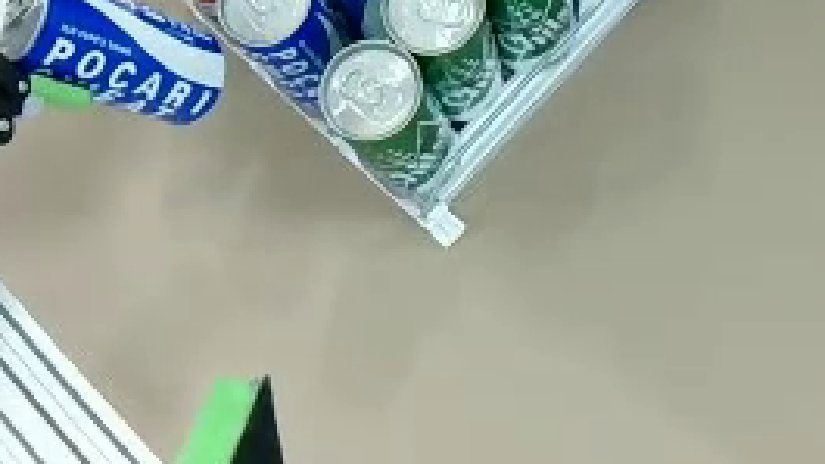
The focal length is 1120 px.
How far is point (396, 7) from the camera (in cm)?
55.4
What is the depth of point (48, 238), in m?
0.676
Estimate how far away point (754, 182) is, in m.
0.656
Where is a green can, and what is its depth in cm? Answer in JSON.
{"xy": [381, 110], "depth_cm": 53.7}
